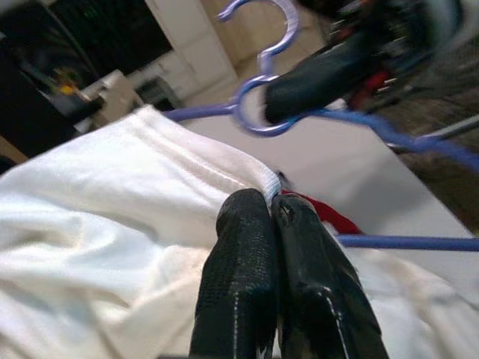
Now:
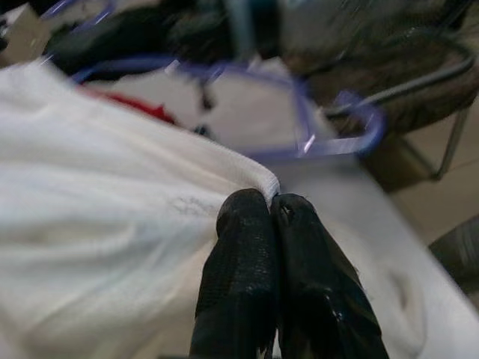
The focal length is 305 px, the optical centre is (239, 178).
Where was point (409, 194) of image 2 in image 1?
out of view
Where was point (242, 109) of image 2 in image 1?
[315, 158]
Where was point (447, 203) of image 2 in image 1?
out of view
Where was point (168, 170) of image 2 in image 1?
hidden
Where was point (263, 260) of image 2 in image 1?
on the gripper
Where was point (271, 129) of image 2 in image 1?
[345, 177]
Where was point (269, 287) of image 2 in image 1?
on the gripper
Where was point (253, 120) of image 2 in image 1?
[326, 168]
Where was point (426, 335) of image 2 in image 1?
out of view
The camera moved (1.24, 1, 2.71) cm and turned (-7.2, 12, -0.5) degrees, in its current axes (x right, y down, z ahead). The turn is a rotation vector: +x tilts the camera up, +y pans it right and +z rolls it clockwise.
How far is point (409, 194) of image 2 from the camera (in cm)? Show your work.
In image 1: out of view, so can't triangulate
Depth ≈ 89.3 cm
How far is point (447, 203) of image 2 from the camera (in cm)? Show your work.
In image 1: out of view, so can't triangulate
Depth ≈ 85.6 cm
